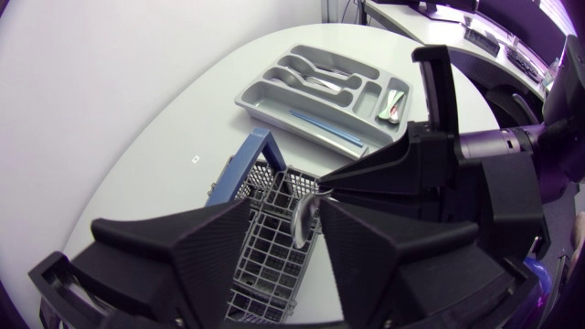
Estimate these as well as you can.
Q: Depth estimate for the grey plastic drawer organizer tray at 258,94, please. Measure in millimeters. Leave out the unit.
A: 494
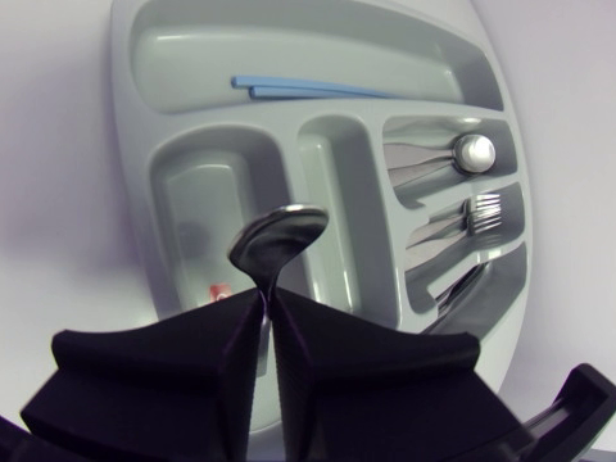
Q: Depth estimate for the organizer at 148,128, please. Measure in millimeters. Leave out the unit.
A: 98
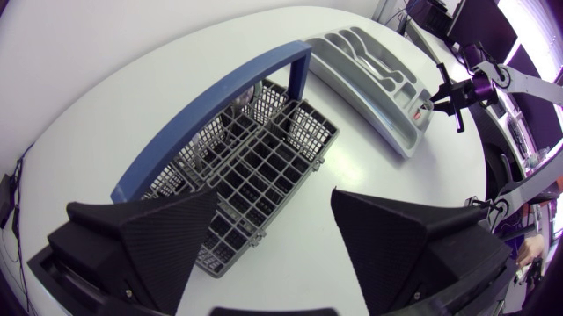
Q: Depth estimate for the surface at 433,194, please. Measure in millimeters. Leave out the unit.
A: 331
